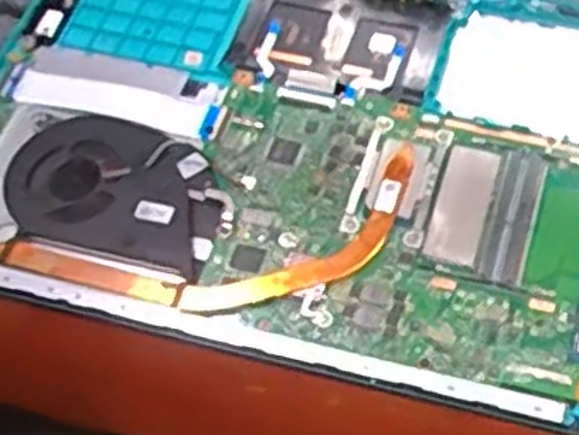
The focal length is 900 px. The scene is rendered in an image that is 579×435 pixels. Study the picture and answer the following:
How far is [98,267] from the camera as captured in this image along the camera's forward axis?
0.422m

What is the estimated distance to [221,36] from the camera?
491 mm

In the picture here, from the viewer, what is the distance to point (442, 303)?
0.383 m

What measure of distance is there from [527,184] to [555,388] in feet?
0.328

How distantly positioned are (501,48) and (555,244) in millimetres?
319

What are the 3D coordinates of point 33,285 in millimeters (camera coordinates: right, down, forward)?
(-111, 31, 417)

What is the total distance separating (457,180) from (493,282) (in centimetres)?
5.4

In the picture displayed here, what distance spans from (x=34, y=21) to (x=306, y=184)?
0.193 metres

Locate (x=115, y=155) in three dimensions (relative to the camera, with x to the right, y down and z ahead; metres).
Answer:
(-0.081, -0.029, 0.448)

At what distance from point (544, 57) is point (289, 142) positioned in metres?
0.320

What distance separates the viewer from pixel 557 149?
413 millimetres

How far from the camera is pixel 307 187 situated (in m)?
0.424

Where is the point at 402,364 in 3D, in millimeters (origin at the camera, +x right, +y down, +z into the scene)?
(47, 61, 367)

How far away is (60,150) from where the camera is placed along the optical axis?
0.457 m

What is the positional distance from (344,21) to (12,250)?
0.200 meters

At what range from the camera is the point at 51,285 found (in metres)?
0.415

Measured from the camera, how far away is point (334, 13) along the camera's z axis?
484 mm

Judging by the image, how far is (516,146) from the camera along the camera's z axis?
0.420 meters
